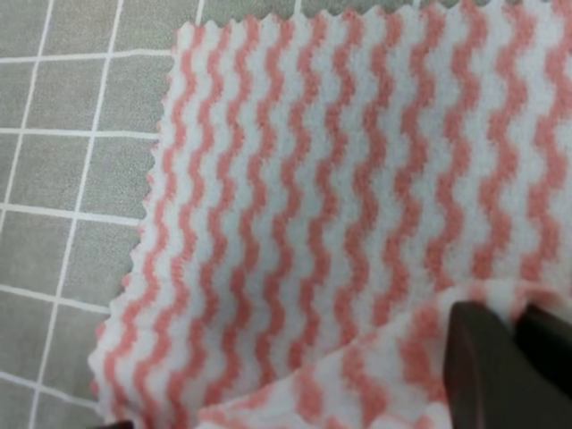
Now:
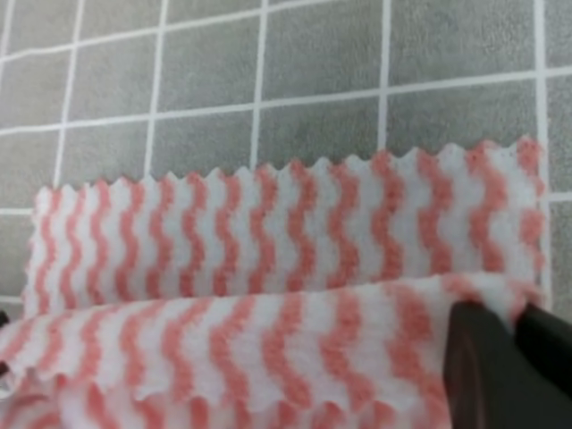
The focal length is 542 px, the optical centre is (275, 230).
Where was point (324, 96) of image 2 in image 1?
out of view
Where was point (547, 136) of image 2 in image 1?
out of view
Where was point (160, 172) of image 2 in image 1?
[312, 11]
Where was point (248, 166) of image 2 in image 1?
[411, 4]
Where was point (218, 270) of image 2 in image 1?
[369, 104]
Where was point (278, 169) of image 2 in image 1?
[447, 7]
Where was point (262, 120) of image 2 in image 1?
out of view
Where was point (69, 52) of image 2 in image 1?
out of view
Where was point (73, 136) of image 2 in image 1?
out of view
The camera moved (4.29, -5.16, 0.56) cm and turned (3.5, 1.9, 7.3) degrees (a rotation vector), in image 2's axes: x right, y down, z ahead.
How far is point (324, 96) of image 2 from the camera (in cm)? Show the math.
Match in image 1: out of view, so can't triangulate
Depth by eye ~ 19.3 cm
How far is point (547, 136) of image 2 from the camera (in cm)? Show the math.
Match in image 1: out of view, so can't triangulate
Depth by eye ~ 16.2 cm
